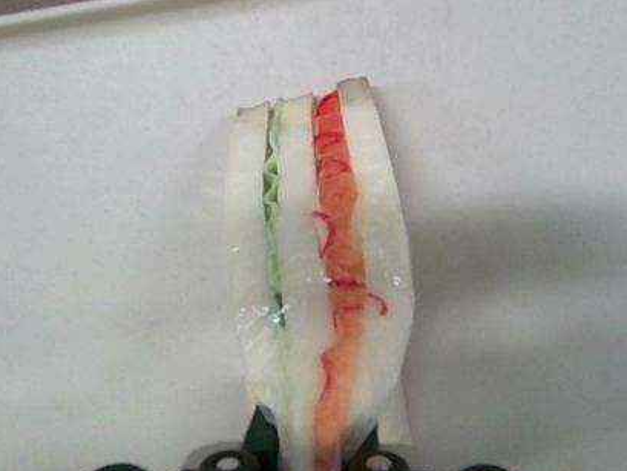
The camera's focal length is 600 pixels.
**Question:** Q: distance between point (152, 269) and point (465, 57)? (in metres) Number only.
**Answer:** 0.137

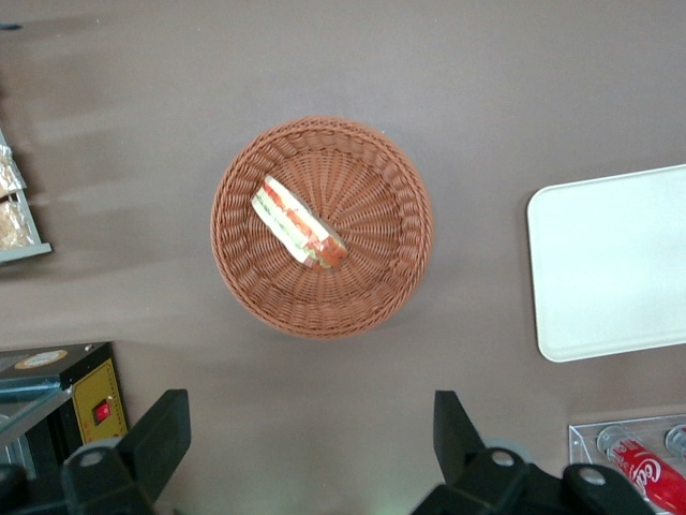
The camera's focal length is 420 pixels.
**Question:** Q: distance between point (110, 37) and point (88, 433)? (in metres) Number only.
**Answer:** 0.535

